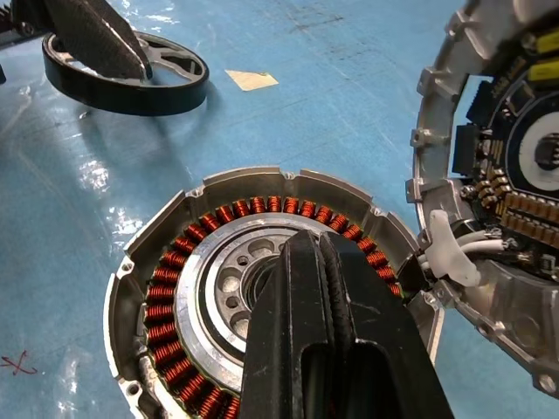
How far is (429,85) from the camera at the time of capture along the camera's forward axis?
0.103 m

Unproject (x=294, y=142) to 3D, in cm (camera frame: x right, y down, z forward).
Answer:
(1.2, -4.2, 21.6)

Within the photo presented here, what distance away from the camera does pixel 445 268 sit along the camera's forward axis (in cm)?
9.8

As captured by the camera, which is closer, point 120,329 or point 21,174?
point 120,329

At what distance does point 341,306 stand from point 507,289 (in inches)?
1.82

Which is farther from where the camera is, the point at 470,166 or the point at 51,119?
the point at 51,119

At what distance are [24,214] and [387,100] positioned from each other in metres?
0.239

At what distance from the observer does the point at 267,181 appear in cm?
13.8

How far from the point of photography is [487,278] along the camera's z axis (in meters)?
0.087

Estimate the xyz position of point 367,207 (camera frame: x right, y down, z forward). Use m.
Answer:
(0.035, -0.001, 0.131)

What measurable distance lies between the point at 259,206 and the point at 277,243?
19 millimetres

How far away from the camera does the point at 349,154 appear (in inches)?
8.37

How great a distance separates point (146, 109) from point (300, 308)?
0.161m

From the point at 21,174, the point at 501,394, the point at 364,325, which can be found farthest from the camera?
the point at 21,174

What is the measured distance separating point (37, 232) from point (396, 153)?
202 mm

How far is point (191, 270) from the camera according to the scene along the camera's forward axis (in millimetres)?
112

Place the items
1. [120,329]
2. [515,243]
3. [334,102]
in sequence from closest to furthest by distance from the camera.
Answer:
[515,243]
[120,329]
[334,102]

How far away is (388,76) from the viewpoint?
0.909 ft

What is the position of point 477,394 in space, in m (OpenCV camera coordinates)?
(0.076, 0.069, 0.129)

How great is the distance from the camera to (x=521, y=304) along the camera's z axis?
78mm

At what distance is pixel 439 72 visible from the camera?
0.099 meters

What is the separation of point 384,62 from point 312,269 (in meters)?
0.272

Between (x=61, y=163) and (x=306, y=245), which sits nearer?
(x=306, y=245)
